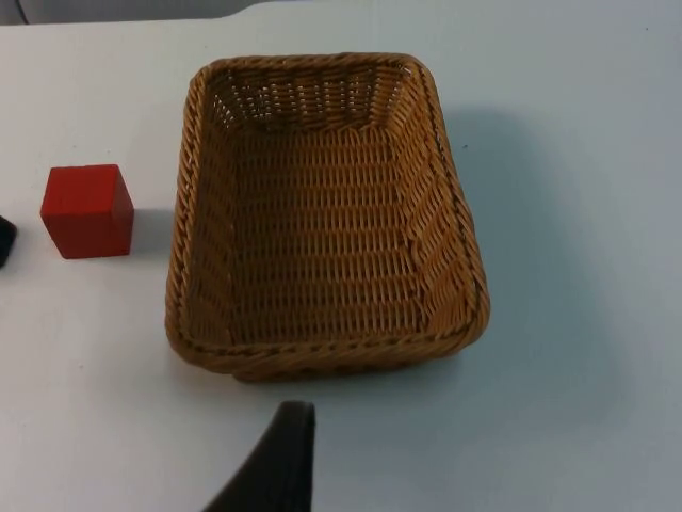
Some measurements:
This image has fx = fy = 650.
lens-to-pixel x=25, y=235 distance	53 cm
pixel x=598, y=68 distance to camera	66 cm
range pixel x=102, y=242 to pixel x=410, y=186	25 cm
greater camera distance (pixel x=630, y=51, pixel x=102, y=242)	Pixel x=630, y=51
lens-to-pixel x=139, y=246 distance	52 cm
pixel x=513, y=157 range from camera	58 cm
